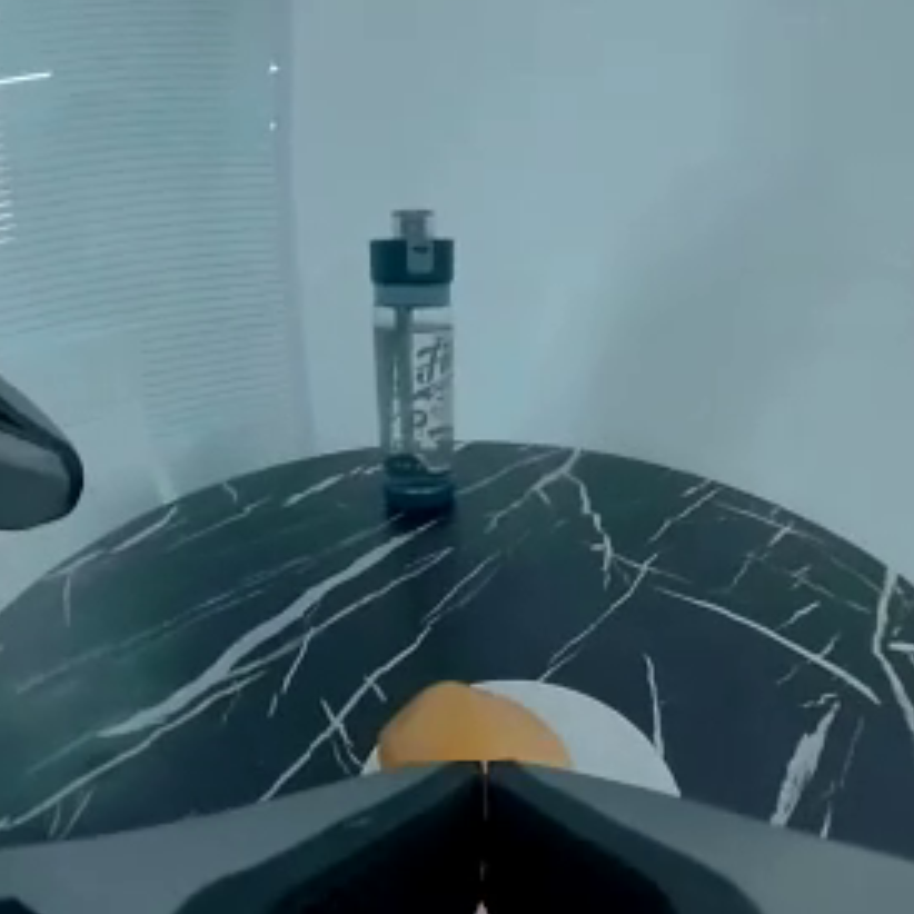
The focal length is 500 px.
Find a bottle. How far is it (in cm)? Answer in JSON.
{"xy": [411, 268], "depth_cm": 37.1}
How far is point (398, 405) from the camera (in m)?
0.44
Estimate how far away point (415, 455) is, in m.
0.46
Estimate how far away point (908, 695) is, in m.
0.28
